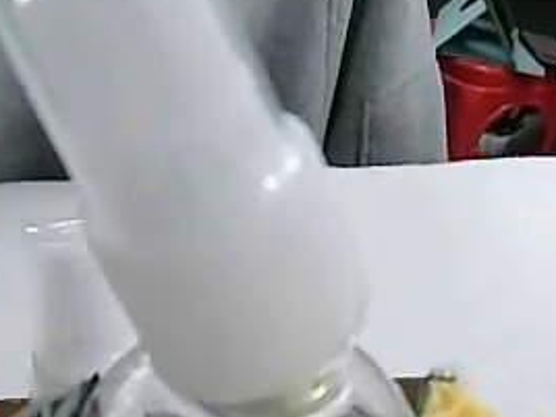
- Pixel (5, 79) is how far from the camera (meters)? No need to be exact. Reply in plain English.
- The range from the camera to pixel (5, 79) is 0.42 m.
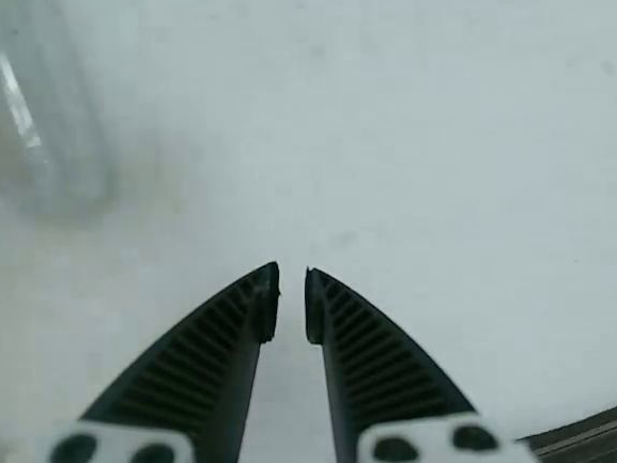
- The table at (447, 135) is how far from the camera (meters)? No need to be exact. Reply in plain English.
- The range from the camera to the table at (447, 135) is 0.20 m.
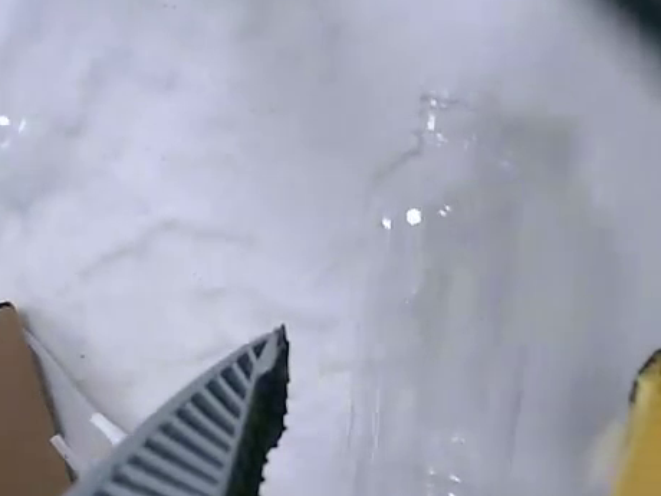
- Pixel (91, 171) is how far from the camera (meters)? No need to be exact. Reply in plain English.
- The range from the camera to pixel (91, 171) is 0.24 m.
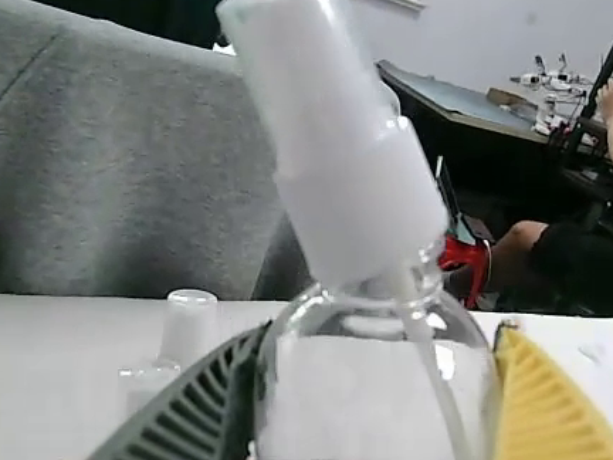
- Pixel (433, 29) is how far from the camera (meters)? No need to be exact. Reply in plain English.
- The range from the camera to pixel (433, 29) is 2.60 m.
